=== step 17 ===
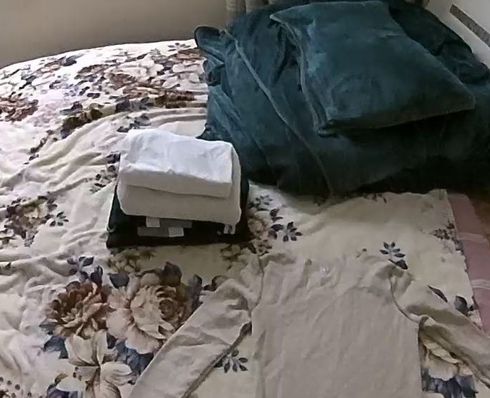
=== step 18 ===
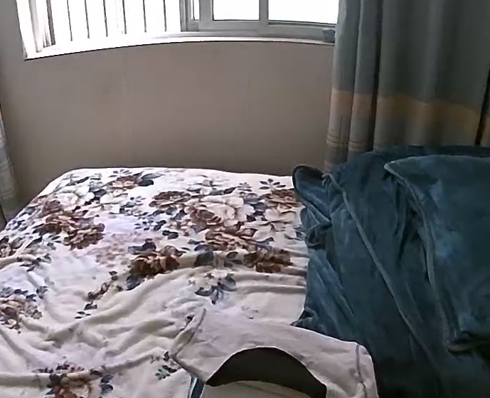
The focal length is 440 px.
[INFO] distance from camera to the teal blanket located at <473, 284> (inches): 29.6
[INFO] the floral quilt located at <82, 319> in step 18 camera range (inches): 36.4
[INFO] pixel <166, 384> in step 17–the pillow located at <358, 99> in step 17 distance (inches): 29.5
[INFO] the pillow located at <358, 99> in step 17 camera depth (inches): 38.8
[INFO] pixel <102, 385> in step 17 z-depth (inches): 26.4
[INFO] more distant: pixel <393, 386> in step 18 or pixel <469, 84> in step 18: pixel <469, 84> in step 18
